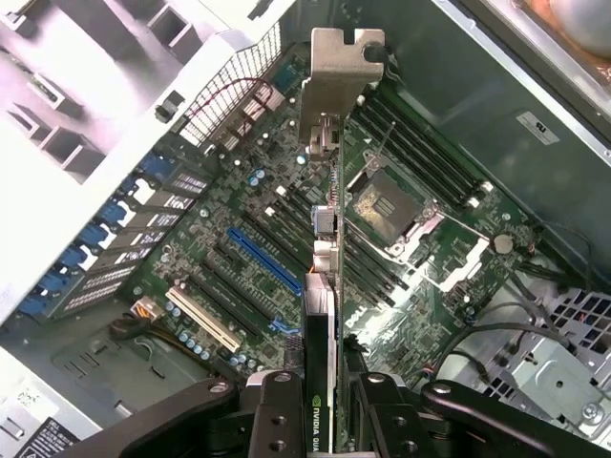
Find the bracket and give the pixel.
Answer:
(340, 68)

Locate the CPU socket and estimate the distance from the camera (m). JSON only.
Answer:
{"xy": [397, 205], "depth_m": 0.368}

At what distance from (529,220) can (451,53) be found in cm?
20.5

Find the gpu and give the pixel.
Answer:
[325, 315]

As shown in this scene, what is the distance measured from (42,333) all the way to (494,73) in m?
0.346

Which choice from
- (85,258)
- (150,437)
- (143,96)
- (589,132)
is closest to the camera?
(150,437)

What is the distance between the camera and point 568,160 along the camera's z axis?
263 millimetres

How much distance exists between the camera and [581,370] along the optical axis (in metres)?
0.298

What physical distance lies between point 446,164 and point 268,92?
0.184 metres

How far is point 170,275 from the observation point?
367 mm

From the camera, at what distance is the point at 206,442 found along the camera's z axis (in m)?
0.095

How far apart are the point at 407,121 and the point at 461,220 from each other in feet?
0.366

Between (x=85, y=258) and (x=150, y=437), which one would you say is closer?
(x=150, y=437)

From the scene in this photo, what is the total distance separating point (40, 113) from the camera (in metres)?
0.370

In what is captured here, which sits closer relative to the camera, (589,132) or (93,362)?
(589,132)

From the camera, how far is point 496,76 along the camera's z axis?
0.239 m

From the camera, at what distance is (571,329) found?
0.350 m

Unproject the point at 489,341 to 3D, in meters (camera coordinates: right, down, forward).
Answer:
(0.193, 0.113, 0.390)

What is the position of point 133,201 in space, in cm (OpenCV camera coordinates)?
(-11.8, -2.2, 25.8)

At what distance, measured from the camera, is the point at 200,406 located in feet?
0.301
